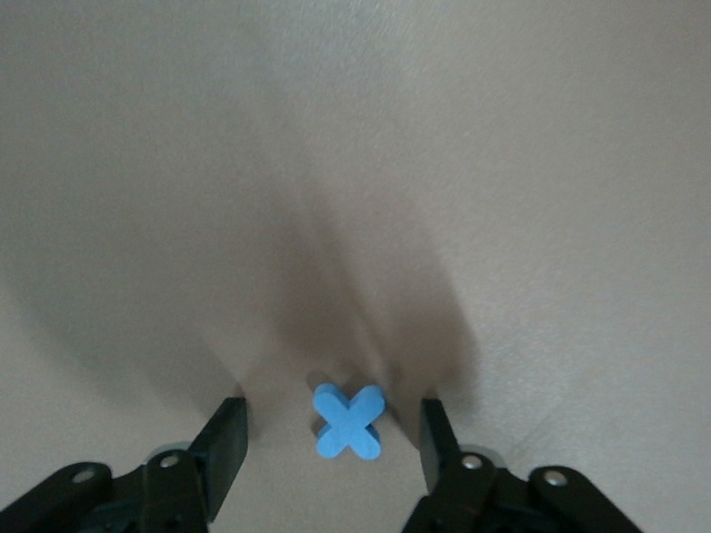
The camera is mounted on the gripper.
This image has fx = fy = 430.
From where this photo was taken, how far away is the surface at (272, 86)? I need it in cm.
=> 13.7
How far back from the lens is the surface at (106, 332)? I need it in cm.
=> 15.1
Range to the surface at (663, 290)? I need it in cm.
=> 14.2
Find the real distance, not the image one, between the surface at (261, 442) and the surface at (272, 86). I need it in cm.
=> 12.3
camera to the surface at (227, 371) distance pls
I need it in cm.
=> 15.1
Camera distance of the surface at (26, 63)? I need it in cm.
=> 13.8
